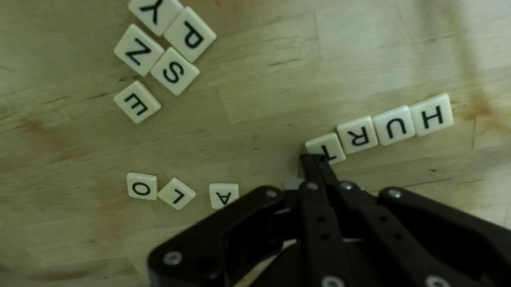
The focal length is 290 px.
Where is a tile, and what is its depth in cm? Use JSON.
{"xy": [190, 36], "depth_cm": 13.9}
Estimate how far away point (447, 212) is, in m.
0.107
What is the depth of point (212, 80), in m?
0.154
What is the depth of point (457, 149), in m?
0.165
